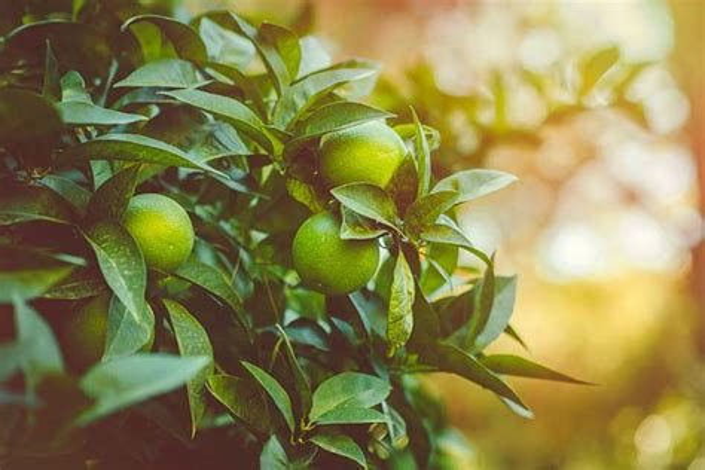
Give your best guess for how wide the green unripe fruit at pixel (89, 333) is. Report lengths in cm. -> 5.2
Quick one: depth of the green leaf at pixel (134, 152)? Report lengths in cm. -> 68.5
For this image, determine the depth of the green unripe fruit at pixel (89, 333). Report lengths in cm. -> 69.9
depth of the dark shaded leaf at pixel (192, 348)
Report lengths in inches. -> 28.1
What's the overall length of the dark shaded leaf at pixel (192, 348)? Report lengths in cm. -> 8.1
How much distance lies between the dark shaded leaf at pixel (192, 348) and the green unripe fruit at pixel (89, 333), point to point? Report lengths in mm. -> 63
